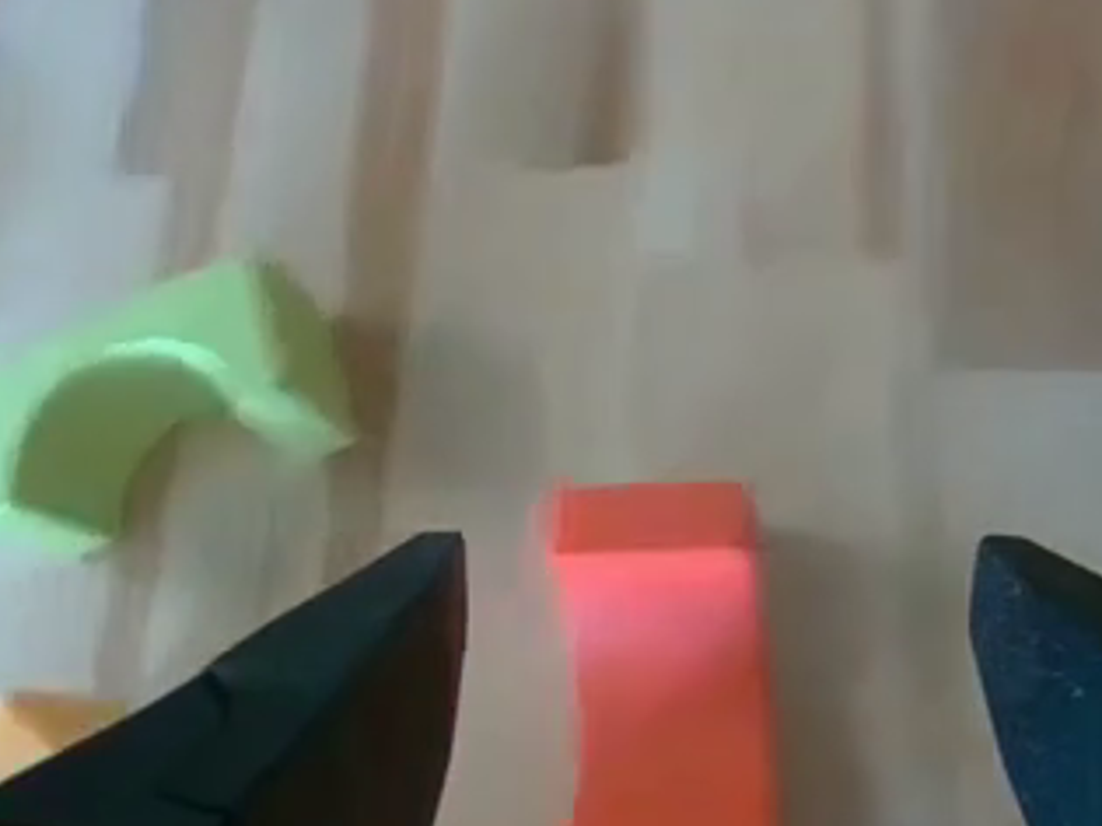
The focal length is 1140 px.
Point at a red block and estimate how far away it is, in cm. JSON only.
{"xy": [659, 708], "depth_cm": 16.5}
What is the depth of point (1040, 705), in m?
0.093
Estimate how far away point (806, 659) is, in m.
0.177
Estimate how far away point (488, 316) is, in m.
0.209
